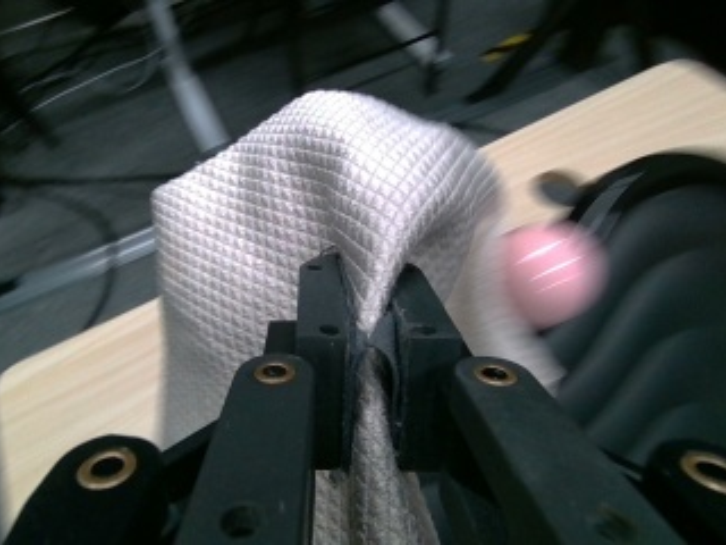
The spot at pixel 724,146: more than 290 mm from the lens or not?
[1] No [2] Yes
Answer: 2
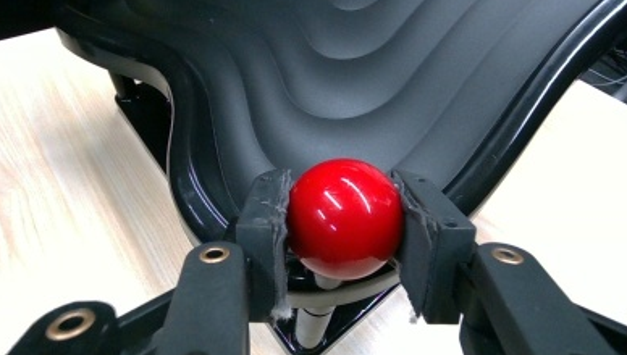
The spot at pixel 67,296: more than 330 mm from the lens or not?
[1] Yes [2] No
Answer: 2
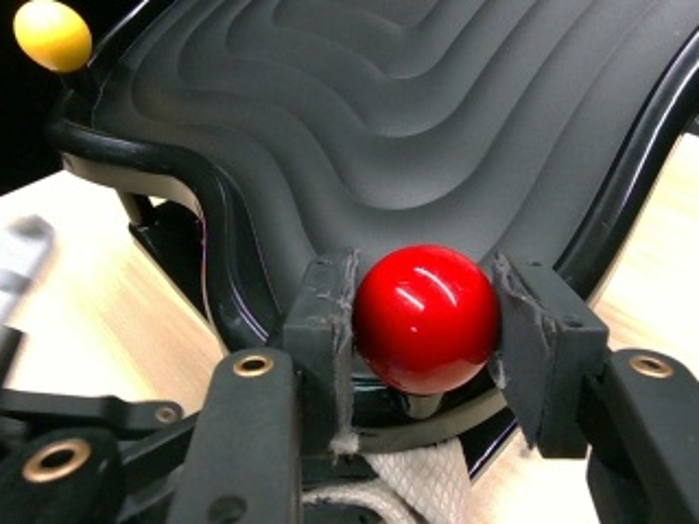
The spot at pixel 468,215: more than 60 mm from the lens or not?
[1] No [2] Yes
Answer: 2
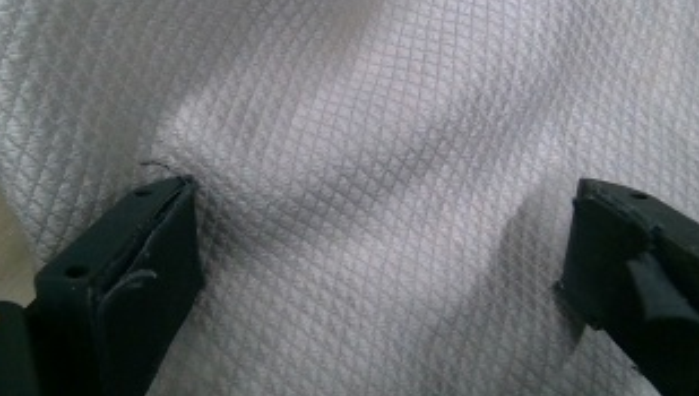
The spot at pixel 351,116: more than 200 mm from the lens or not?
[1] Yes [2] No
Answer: 2
